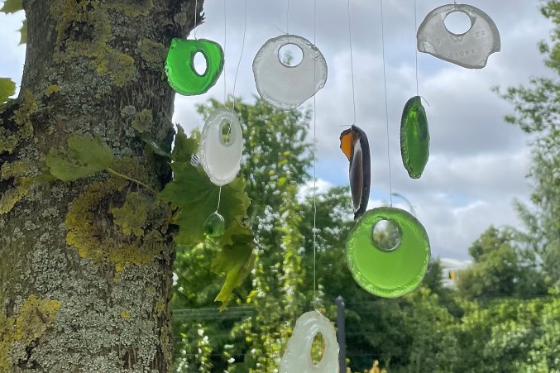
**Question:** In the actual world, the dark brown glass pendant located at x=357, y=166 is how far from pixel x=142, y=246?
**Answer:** ~217 millimeters

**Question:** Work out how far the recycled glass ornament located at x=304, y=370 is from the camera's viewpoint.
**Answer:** ~935 millimeters

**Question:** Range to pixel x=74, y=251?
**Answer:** ~954 millimeters

